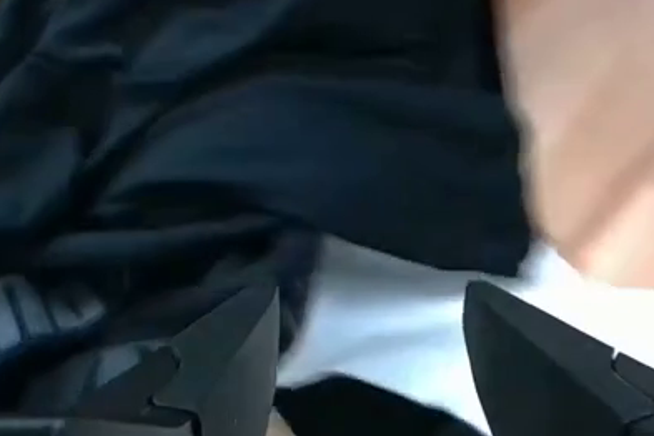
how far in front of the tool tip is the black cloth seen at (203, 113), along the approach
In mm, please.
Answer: 62 mm
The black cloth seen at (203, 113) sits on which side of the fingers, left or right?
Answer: left
